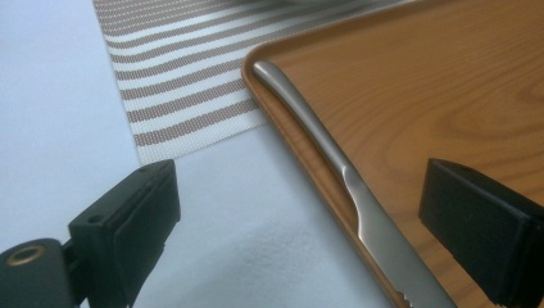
knife in frame ... 1
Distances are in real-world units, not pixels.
the spot at [76, 172]–the spot at [163, 153] distance ... 48 millimetres
3D dist the spot at [191, 235] to the spot at [125, 46] ... 174 millimetres
